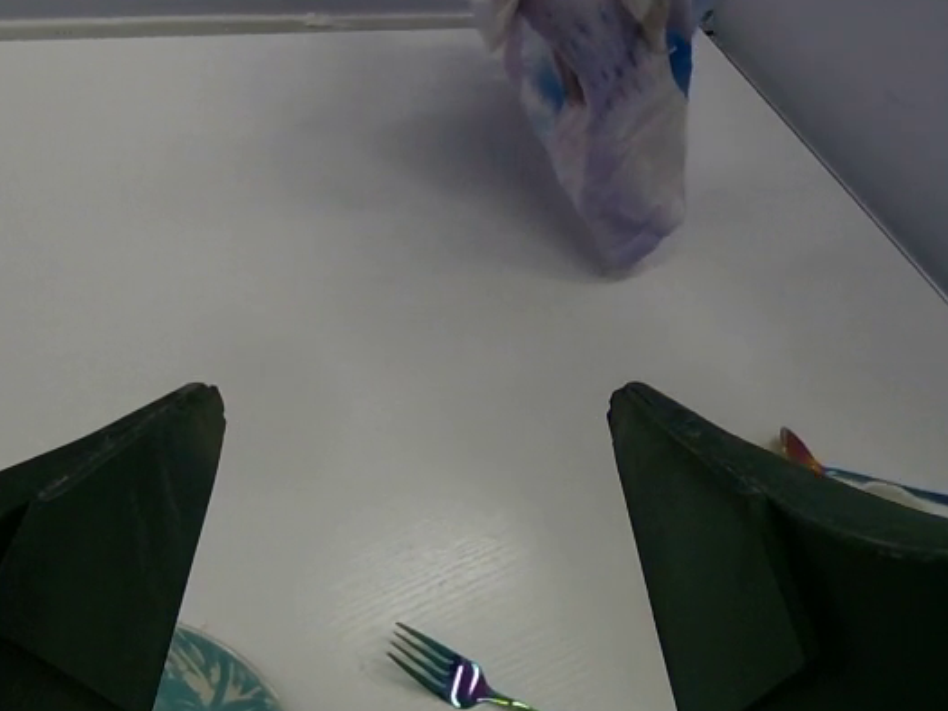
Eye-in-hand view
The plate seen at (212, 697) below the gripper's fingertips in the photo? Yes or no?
yes
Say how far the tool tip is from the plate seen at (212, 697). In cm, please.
25.4 cm
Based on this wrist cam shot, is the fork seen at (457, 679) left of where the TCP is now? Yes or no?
no
